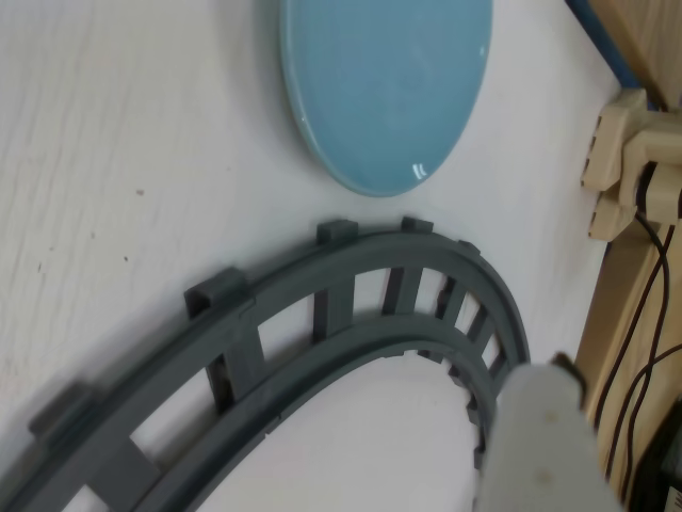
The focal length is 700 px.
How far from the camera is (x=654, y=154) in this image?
31.4cm

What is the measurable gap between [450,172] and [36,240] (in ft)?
0.453

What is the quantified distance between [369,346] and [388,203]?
4.2 cm

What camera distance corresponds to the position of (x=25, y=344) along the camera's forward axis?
0.128 m

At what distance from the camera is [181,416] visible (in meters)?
0.162

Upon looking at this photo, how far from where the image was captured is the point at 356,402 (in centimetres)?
22.1

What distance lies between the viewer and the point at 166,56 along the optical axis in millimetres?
134

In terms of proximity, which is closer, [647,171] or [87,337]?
[87,337]

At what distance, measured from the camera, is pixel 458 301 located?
24.1cm

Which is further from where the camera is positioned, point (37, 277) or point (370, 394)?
point (370, 394)

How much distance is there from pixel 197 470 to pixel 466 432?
15.7cm

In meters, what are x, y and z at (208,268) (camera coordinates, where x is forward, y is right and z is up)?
(0.158, -0.036, -0.004)

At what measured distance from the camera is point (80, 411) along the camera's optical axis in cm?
13.5

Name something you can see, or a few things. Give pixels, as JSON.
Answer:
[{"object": "track bend", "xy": [352, 309]}]

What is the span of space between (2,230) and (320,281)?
0.077 m

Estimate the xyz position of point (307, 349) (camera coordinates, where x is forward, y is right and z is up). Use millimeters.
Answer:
(186, -15, -26)

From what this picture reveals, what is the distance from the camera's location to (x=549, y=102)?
27.3cm

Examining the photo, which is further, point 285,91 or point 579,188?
point 579,188
